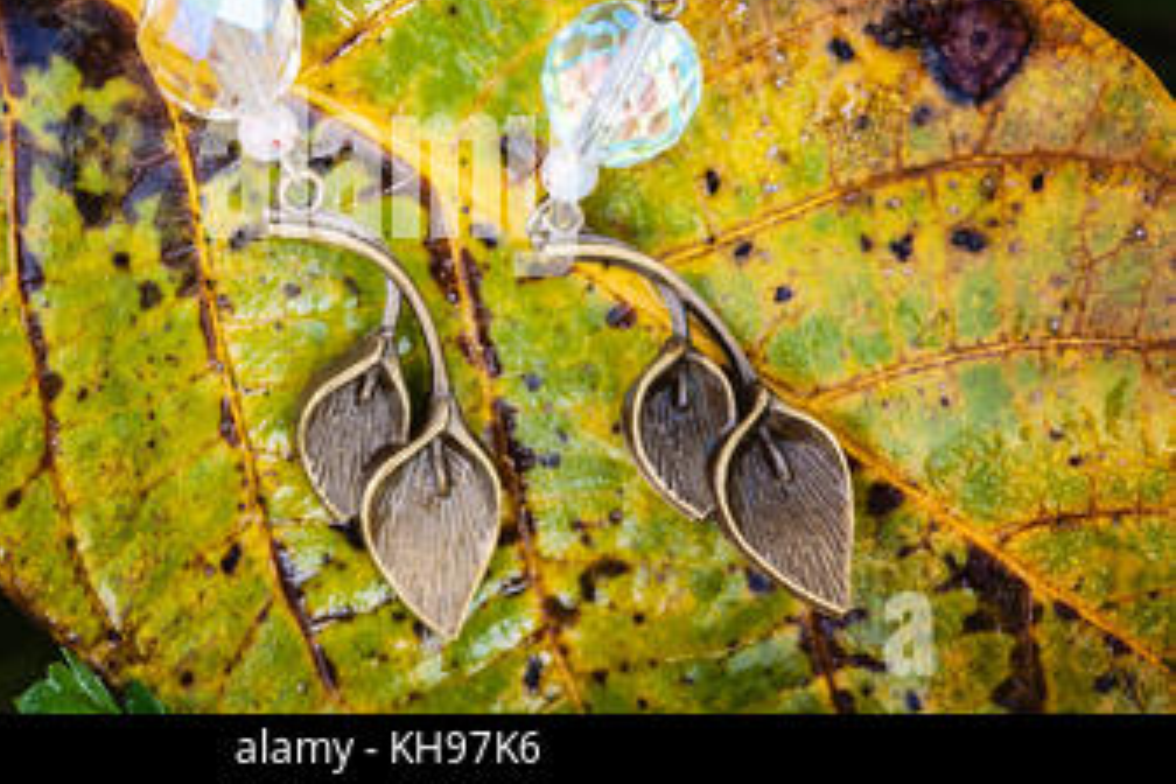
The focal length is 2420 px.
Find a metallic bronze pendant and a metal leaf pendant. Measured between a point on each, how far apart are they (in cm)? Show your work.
Metallic bronze pendant: at (421, 474), depth: about 16.7 cm
Metal leaf pendant: at (789, 502), depth: about 16.2 cm
Offset in the image plane: about 2.5 cm
Depth offset = 16.7 - 16.2 = 0.5 cm
Total distance = sqrt(offset in the image plane^2 + depth offset^2) = sqrt(2.5^2 + 0.5^2) = 2.5 cm
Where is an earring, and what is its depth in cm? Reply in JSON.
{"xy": [355, 400], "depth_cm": 16.6}
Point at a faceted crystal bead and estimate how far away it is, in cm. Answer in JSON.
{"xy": [617, 92], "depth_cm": 16.0}
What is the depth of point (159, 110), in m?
0.164
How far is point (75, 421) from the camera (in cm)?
16.1
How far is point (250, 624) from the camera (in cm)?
16.5
